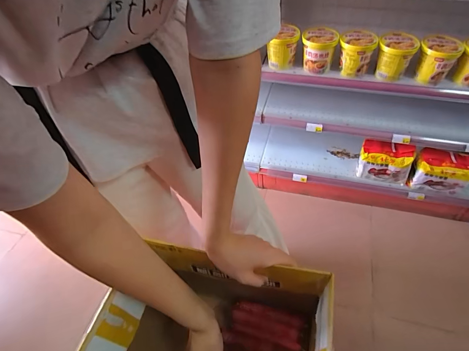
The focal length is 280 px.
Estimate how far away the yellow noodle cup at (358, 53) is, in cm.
88.9
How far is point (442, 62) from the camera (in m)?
0.80
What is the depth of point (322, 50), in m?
0.86
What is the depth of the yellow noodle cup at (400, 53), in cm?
86.6
